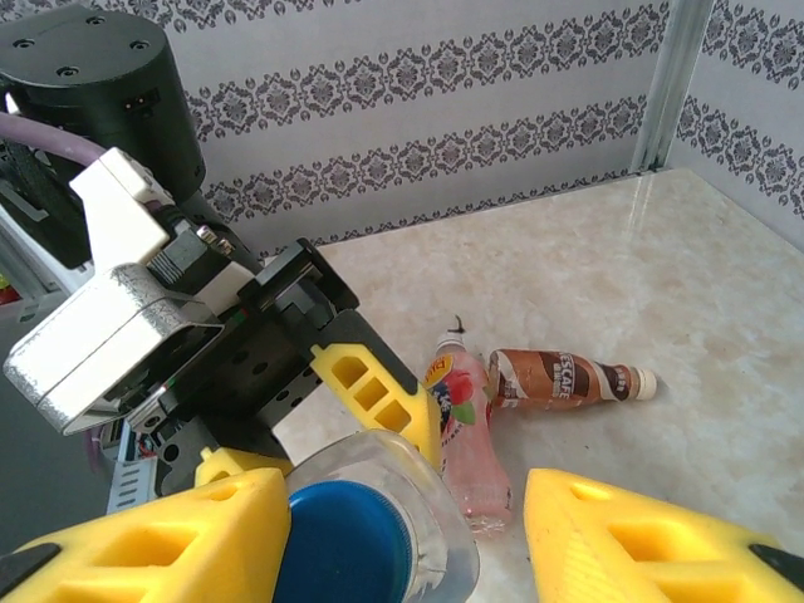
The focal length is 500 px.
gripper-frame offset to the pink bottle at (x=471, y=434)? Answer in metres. 0.061 right; 0.215 down; 0.271 forward
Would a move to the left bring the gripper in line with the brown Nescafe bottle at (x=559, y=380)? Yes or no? no
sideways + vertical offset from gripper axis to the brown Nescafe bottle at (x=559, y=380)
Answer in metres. 0.153 right; 0.199 down
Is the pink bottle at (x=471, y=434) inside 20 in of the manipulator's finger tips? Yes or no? yes
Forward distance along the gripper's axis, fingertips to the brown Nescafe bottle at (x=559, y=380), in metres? 0.330
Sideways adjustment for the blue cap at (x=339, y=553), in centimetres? 1.3 left
